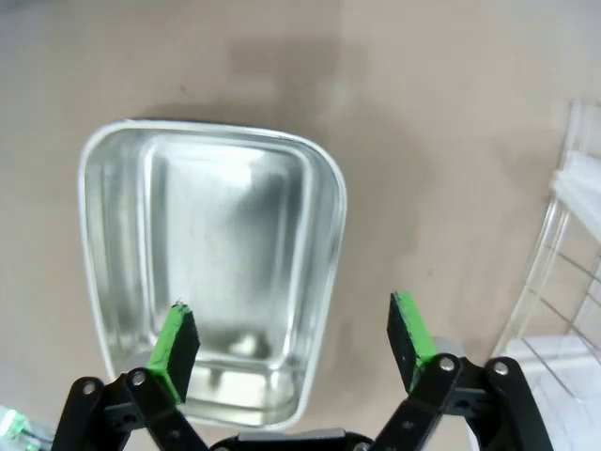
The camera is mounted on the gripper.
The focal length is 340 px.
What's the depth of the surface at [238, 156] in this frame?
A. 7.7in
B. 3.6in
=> A.
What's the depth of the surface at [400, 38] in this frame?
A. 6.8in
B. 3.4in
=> A.
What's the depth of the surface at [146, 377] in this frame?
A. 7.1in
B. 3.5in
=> B.
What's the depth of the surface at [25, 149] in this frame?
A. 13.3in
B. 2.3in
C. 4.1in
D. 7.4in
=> D.
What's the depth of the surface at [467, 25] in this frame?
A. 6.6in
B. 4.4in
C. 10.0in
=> A.
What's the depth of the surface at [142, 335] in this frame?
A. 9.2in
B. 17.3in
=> A.
